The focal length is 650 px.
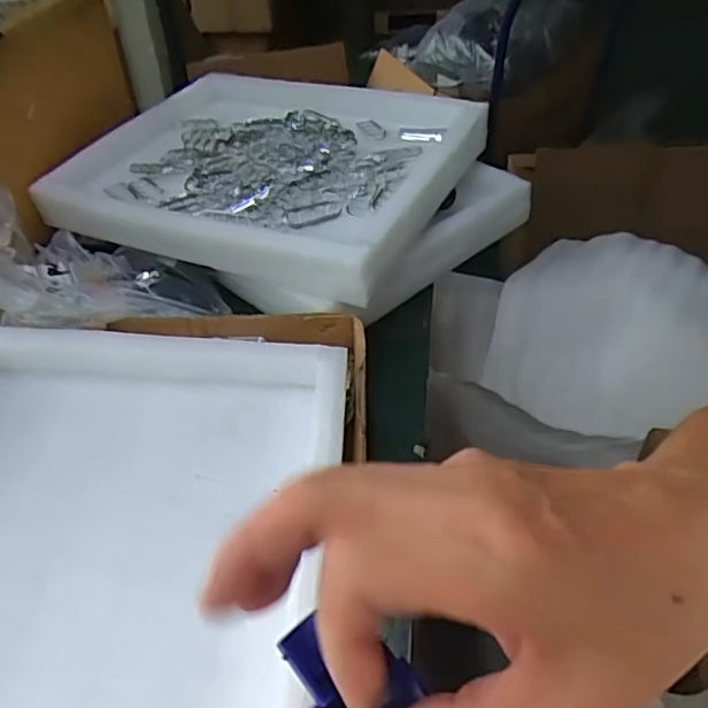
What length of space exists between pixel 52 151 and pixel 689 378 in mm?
922

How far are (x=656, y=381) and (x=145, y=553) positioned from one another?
88.8cm

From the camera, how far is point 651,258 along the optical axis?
1.099 m

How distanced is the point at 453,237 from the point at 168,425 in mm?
321

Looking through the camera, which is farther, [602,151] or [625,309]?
[602,151]

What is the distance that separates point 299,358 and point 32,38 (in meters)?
0.412

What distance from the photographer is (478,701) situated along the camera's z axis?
187mm

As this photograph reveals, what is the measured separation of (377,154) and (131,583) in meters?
0.445

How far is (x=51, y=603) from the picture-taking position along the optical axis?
1.095ft

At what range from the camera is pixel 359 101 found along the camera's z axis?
0.694 metres

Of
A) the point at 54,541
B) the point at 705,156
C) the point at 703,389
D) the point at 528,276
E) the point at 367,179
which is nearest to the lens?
the point at 54,541

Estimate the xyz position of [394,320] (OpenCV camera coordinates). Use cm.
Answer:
(3.6, -3.0, 56.9)

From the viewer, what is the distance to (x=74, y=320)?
0.504 metres

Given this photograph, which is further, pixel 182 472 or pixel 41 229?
pixel 41 229

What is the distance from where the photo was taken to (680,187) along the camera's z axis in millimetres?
1470

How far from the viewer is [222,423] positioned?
419mm

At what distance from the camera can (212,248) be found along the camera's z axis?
0.538 meters

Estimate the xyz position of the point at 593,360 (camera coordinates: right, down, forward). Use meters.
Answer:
(0.385, 0.010, 1.043)

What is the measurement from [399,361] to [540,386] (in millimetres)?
589

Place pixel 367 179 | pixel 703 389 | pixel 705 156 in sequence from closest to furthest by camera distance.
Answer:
1. pixel 367 179
2. pixel 703 389
3. pixel 705 156

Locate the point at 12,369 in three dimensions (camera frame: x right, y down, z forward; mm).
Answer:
(-238, 11, 451)

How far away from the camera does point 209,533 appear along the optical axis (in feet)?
1.194
